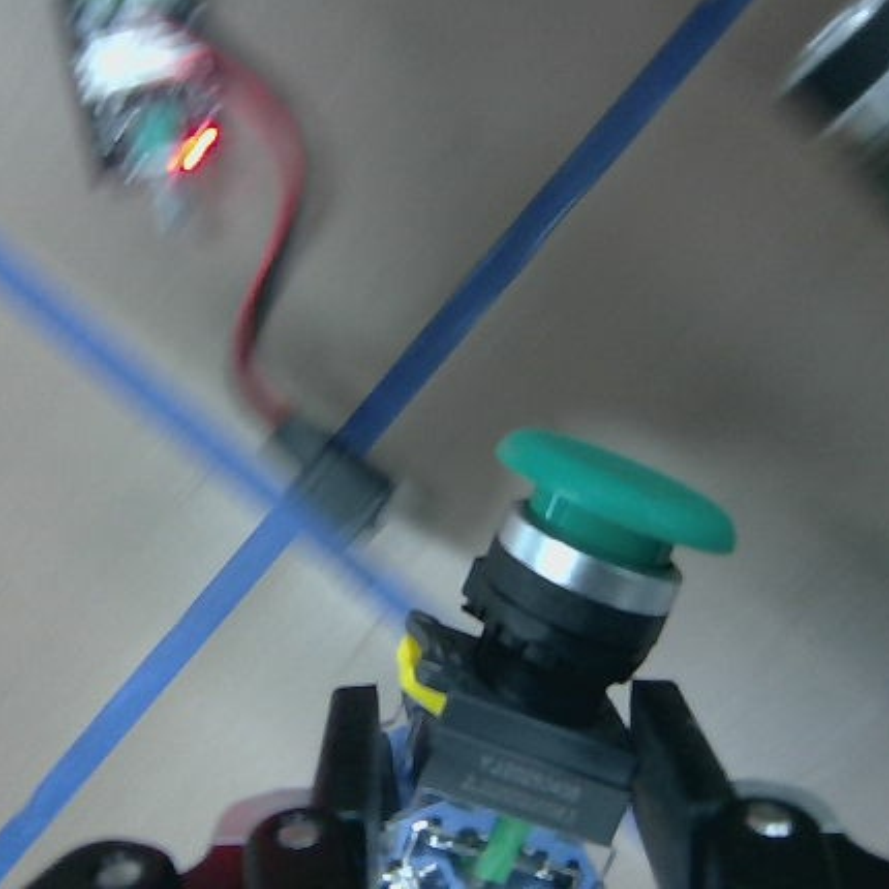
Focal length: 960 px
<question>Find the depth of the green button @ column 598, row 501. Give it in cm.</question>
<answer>~15.1 cm</answer>
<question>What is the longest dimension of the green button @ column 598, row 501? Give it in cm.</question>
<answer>~3.9 cm</answer>
